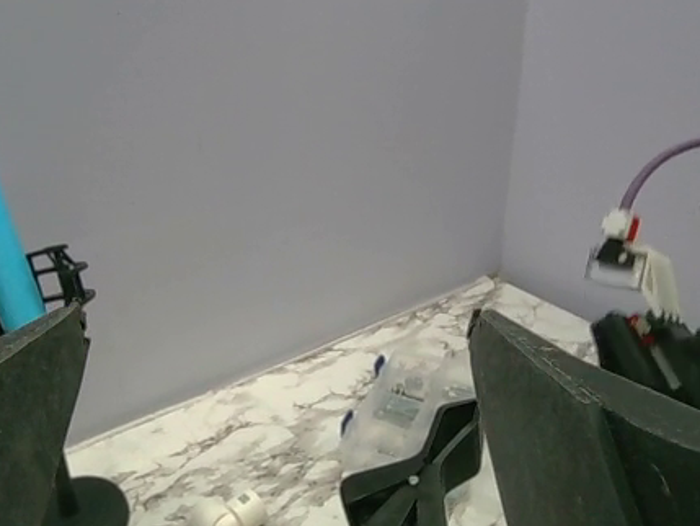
Give the depth of the spot at 651,133 relative to the camera. (in cm) Use a full sentence.
The distance from the camera to the spot at 651,133 comes out to 86.6 centimeters.
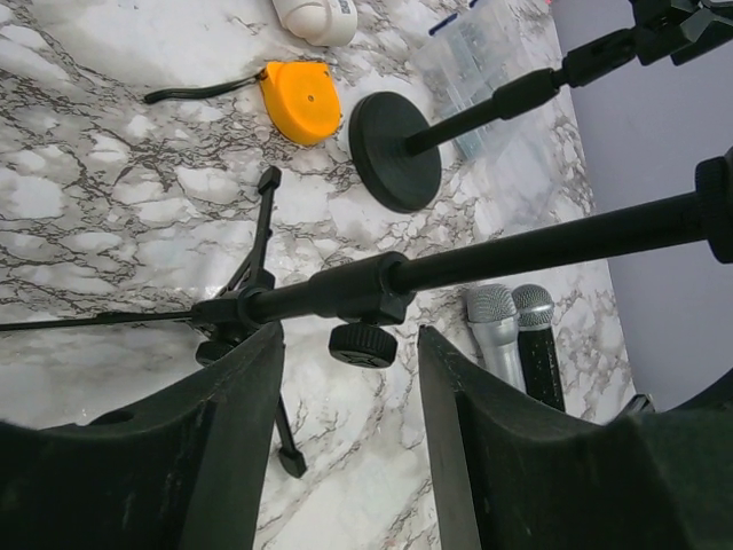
Give the depth of the spot at 557,432 relative to the camera. (in cm) Use a full sentence.
The distance from the camera to the spot at 557,432 comes out to 6.3 centimeters.
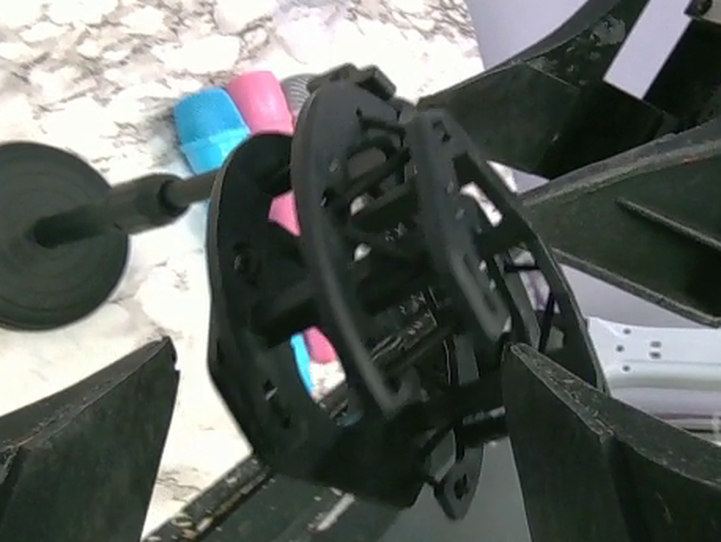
Give the depth of the spot at 672,449 relative to the camera. (in cm) Use a full sentence.
The distance from the camera to the spot at 672,449 comes out to 8.2 centimeters.
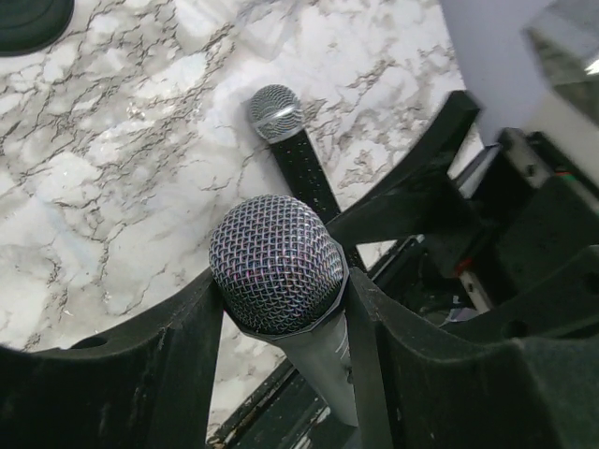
Give the depth of the spot at 439,47 relative to the camera. (in cm) Use a full sentence.
The distance from the camera to the spot at 439,47 comes out to 55.5 centimeters.
